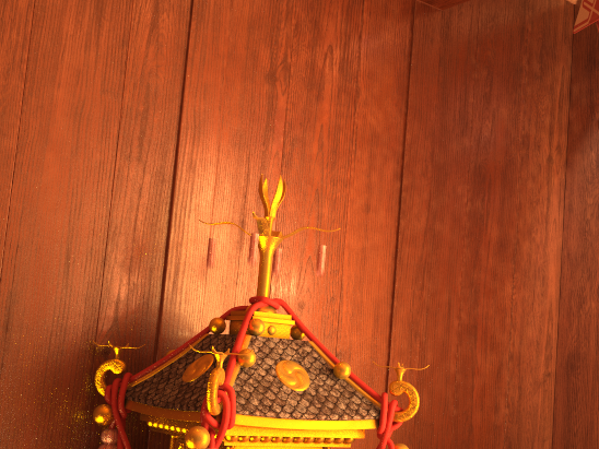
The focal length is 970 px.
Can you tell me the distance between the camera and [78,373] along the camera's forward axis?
2.47 m

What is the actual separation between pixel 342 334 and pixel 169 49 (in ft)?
3.24

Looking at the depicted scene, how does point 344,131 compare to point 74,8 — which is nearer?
point 74,8

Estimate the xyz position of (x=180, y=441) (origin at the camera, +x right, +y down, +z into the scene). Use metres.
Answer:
(-0.29, 0.53, 2.38)

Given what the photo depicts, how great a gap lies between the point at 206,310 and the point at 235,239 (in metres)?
0.22

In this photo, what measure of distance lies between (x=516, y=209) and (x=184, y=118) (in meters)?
1.35

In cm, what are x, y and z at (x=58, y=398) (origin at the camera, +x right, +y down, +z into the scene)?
(-60, 43, 244)

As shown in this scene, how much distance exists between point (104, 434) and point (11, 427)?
0.72 ft

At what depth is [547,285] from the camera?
352cm

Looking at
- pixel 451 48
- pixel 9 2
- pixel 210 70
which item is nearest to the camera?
pixel 9 2

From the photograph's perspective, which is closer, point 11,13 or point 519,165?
point 11,13

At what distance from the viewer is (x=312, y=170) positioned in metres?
2.94

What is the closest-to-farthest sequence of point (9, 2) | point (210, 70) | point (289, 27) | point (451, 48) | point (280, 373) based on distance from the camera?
1. point (280, 373)
2. point (9, 2)
3. point (210, 70)
4. point (289, 27)
5. point (451, 48)

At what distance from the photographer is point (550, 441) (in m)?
3.47

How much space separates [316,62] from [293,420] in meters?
1.23

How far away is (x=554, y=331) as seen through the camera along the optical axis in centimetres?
352

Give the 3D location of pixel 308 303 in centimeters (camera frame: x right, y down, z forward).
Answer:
(3, 24, 289)

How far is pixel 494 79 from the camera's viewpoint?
3430 mm

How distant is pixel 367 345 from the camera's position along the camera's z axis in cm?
301

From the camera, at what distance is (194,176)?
8.85ft

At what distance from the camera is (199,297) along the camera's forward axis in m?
2.68

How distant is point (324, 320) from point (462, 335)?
59 cm

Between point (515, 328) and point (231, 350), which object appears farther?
point (515, 328)
